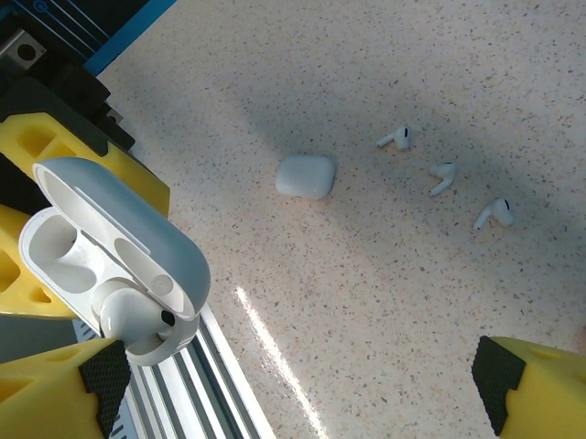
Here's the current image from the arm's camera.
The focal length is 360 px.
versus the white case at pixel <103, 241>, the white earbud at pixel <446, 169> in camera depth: farther
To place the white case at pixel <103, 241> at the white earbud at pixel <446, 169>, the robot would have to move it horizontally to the right in the image.
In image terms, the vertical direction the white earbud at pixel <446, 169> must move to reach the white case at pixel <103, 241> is down.
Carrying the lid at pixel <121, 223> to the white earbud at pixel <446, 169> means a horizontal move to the right in the frame.
